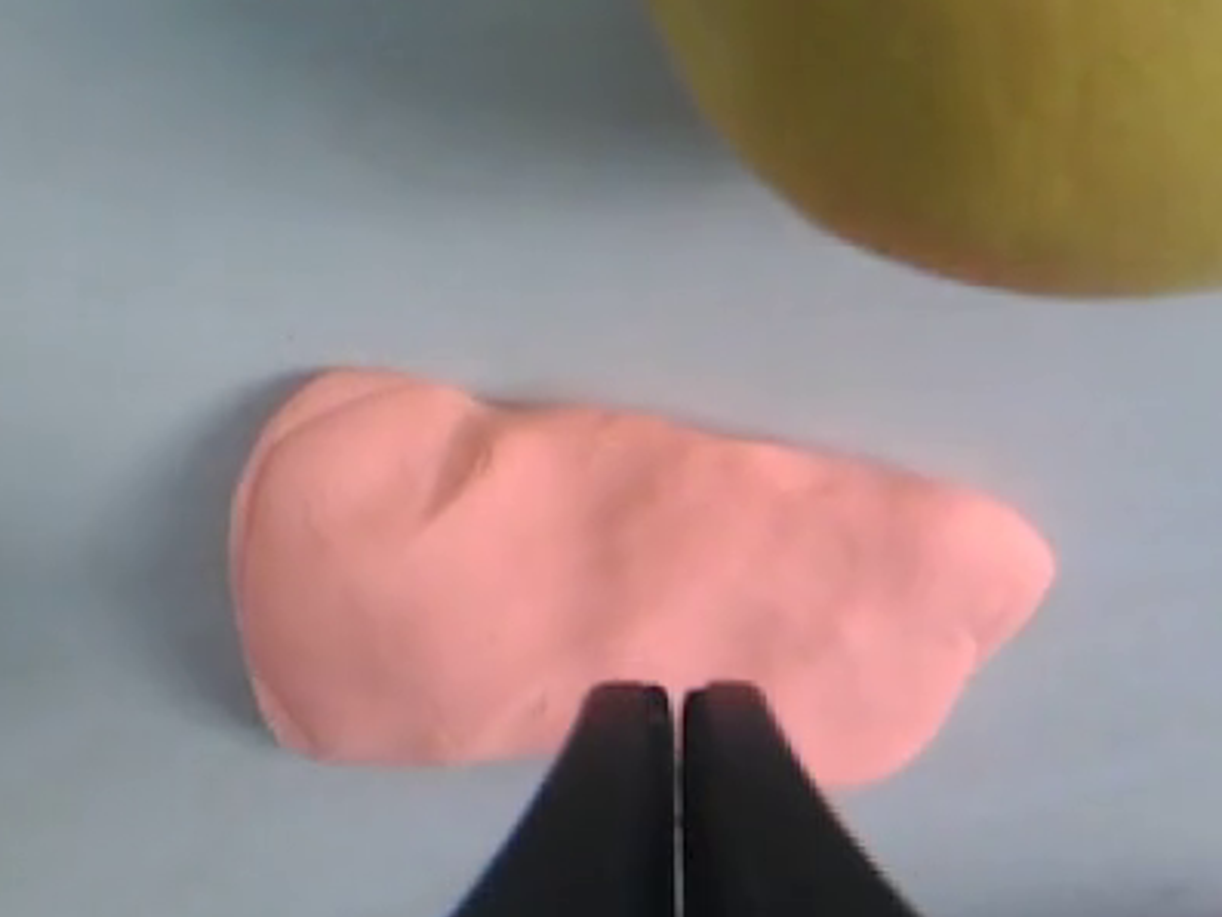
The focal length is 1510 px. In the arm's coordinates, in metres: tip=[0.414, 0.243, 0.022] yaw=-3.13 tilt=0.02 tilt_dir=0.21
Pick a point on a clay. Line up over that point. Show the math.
Clay: pixel (454, 558)
Where the gripper would land: (683, 595)
Offset right in the image ≈ -0.023 m
Offset up in the image ≈ 0.002 m
Image right, in the arm's axes = (cos(yaw), sin(yaw)) = (cos(-3.13), sin(-3.13)) = (-1.000, -0.012)
Image up, in the arm's axes = (-sin(yaw), cos(yaw)) = (0.012, -1.000)
Move = offset right × image right + offset up × image up = -0.023 × (-1.000, -0.012) + 0.002 × (0.012, -1.000) = (0.023, -0.002) m
New position = tip + move = (0.414, 0.243) + (0.023, -0.002) = (0.437, 0.241) m
Length of the move = √(0.023² + (-0.002)²) = 0.023 m
Lined up already (within 0.02 m)? 0.023 ≥ 0.02, so no
